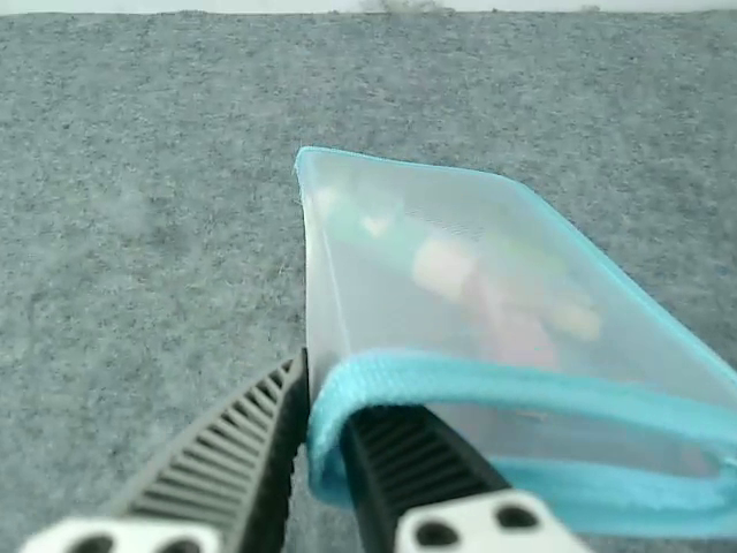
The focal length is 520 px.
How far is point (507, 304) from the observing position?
0.191 m

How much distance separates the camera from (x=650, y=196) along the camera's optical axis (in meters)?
0.263

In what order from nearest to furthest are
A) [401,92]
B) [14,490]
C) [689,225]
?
[14,490]
[689,225]
[401,92]

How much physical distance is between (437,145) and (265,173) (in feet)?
0.305

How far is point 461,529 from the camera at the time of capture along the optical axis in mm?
71

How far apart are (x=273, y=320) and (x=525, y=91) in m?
0.199

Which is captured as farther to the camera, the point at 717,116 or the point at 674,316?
the point at 717,116

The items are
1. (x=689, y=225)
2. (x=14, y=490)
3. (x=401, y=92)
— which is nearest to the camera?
(x=14, y=490)

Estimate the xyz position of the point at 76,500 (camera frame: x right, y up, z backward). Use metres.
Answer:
(-0.108, -0.081, -0.193)

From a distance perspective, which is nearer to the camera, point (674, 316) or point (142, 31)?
point (674, 316)

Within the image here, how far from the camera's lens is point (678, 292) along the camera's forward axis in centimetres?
23.5

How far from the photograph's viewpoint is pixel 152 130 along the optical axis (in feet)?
0.940

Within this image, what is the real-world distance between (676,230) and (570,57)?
133mm

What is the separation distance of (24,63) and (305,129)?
18.4cm

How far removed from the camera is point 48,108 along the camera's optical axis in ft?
0.970

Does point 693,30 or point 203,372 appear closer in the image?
point 203,372

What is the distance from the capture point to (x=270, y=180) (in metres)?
0.269

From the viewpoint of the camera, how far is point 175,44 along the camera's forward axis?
1.066 ft

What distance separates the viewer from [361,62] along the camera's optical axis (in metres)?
0.316

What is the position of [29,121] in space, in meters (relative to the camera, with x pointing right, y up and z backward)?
(-0.188, 0.090, -0.291)

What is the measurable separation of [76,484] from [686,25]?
1.369 ft

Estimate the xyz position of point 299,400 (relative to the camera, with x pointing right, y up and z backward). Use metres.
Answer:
(-0.015, -0.026, -0.114)

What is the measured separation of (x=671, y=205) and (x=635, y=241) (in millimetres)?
32
